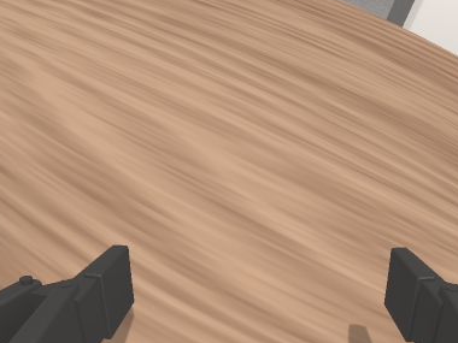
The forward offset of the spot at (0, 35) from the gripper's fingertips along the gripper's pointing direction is 13.2 centimeters.
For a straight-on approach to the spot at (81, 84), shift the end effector 11.9 centimeters to the left and 8.3 centimeters up.
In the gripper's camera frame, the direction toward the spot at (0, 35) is up.
